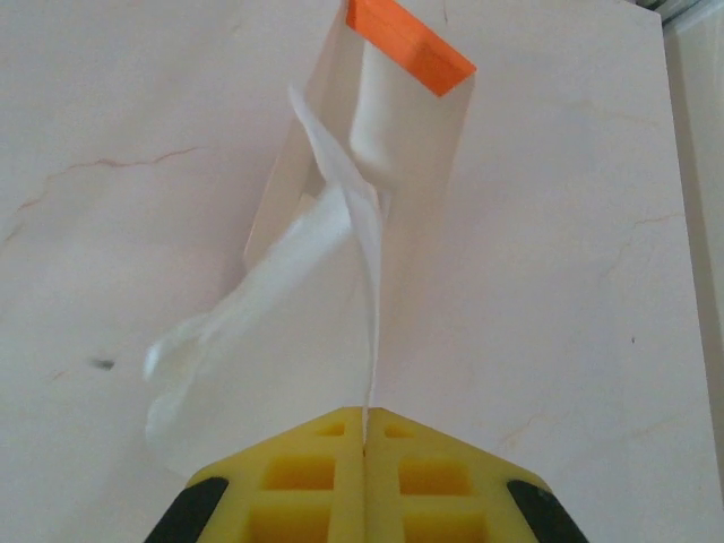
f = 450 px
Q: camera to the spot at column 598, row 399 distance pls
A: 0.321 meters.
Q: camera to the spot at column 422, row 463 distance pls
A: 0.070 meters.
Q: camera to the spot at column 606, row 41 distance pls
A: 0.392 meters.
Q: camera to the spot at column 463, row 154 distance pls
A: 0.311 meters.
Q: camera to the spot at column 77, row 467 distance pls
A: 0.202 meters.
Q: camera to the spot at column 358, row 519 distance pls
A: 0.054 meters.
